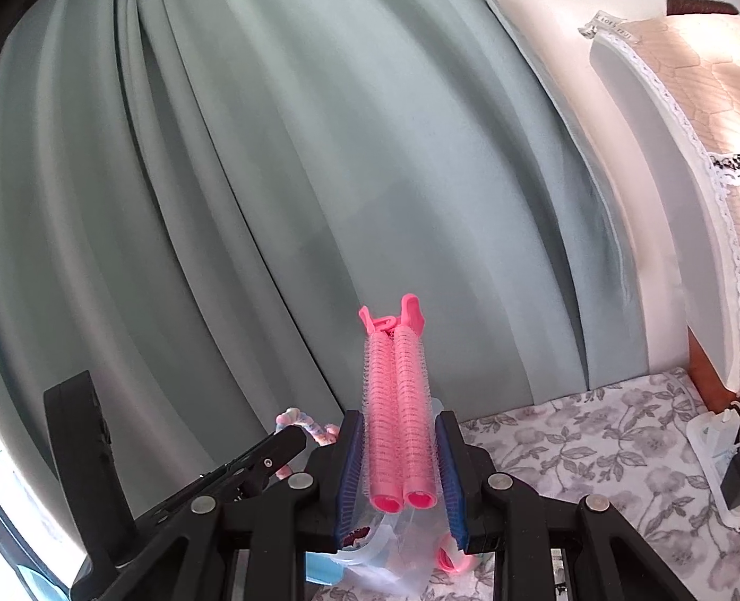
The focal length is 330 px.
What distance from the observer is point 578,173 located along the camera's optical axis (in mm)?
360

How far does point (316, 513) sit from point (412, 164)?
487 mm

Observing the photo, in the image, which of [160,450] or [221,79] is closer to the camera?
[160,450]

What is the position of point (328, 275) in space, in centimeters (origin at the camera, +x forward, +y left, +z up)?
(61.0, 7.8, 4.8)

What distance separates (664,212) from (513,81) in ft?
0.98

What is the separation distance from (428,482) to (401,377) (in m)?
0.05

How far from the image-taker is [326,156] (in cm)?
48.3

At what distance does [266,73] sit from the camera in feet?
1.49

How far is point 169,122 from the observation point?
515 mm

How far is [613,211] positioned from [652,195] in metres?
0.11

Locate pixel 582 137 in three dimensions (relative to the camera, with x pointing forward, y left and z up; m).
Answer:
(0.330, -0.276, 0.229)

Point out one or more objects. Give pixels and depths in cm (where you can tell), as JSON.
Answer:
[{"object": "pink double-roll hair curler clip", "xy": [398, 384], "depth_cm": 12.7}, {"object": "scrunchie", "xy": [310, 429]}]

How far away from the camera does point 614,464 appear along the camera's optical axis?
0.33 m

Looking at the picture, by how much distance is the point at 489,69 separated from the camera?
1.227ft

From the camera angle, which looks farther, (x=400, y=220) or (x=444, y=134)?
(x=400, y=220)

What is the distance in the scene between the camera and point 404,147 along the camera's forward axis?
466mm

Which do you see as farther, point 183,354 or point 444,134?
point 183,354

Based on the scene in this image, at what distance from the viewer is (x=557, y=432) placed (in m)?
0.47
